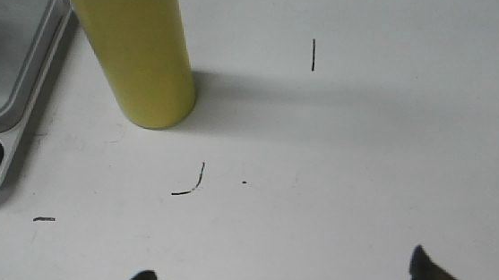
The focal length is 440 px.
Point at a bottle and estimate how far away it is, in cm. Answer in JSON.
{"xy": [126, 12], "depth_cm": 25.3}
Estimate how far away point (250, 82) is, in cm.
39.0
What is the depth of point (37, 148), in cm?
34.9
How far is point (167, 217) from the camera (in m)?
0.331
